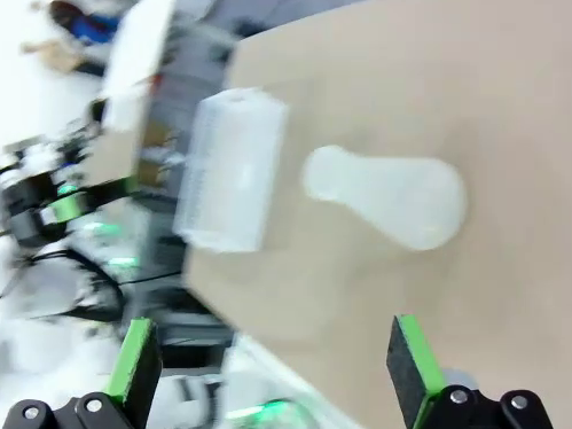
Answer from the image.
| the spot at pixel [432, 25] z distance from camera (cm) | 49 |
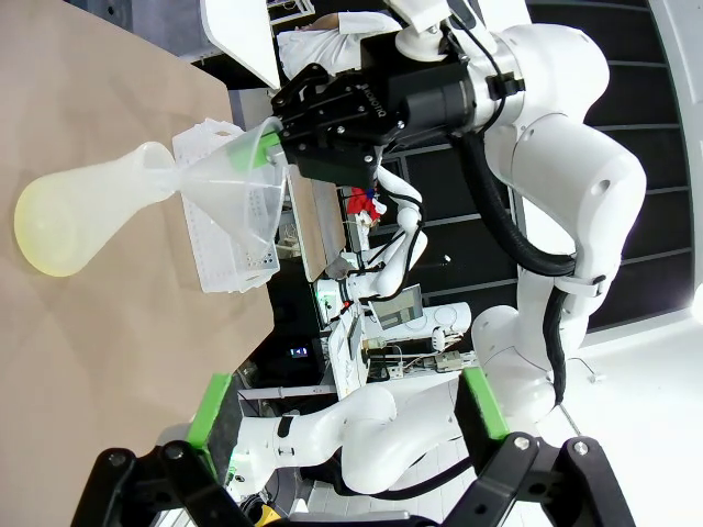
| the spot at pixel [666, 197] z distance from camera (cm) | 377 |
